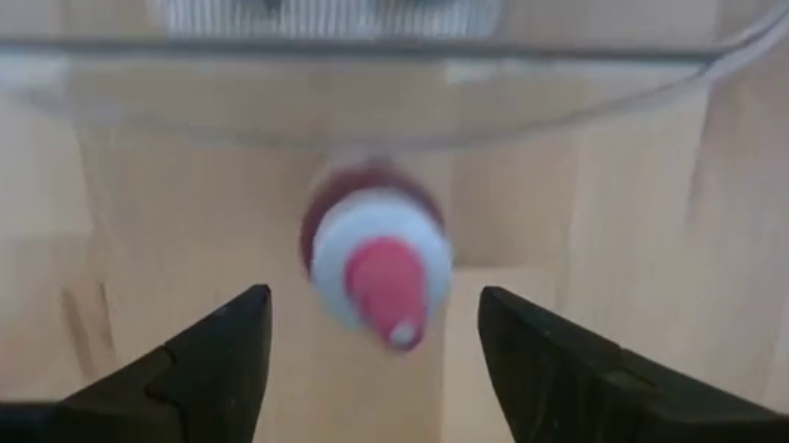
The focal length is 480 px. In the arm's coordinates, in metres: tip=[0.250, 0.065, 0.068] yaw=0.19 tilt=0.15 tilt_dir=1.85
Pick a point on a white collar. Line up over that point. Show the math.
White collar: pixel (333, 257)
Spot straight below the gripper: (358, 246)
Offset right in the image ≈ -0.010 m
Offset up in the image ≈ 0.019 m, ignoring height (the point only appears below the landing spot because of the viewpoint)
Image right, in the arm's axes = (cos(yaw), sin(yaw)) = (cos(0.19), sin(0.19)) = (0.982, 0.189)
Image up, in the arm's axes = (-sin(yaw), cos(yaw)) = (-0.189, 0.982)
Move = offset right × image right + offset up × image up = -0.010 × (0.982, 0.189) + 0.019 × (-0.189, 0.982) = (-0.013, 0.017) m
Target = tip + move = (0.250, 0.065) + (-0.013, 0.017) = (0.237, 0.082) m
Distance to move = √((-0.013)² + 0.017²) = 0.021 m
Already lined up (within 0.02 m)? 0.021 ≥ 0.02, so no
